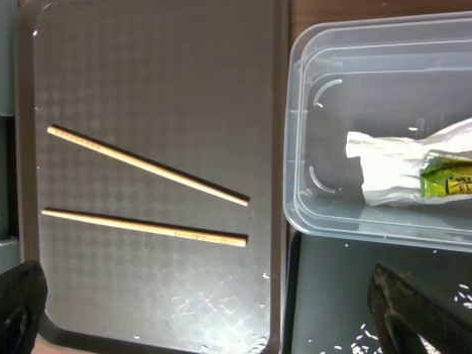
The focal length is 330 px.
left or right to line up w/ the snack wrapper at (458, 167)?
To reach the snack wrapper at (458, 167), the hand has to go right.
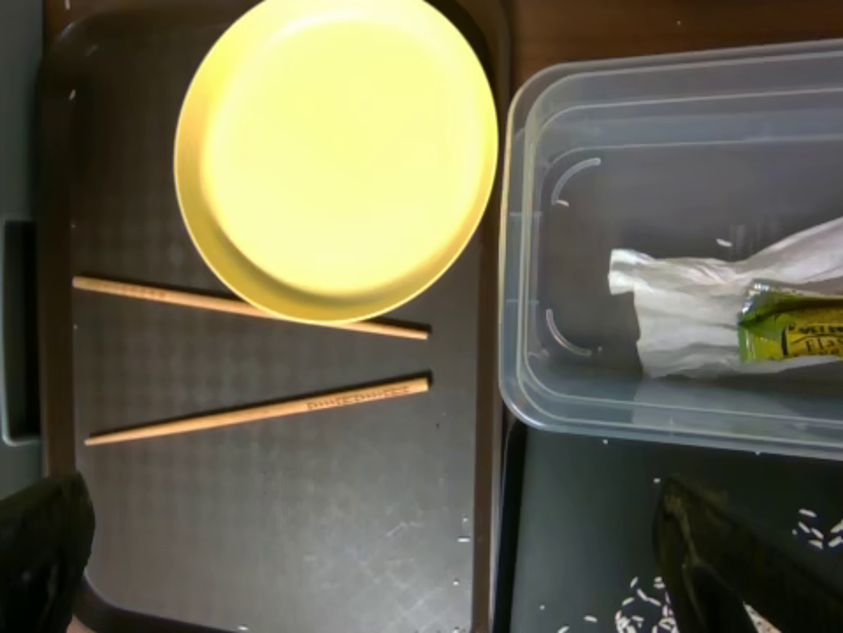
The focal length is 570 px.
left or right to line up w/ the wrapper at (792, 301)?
To reach the wrapper at (792, 301), the hand has to go right.
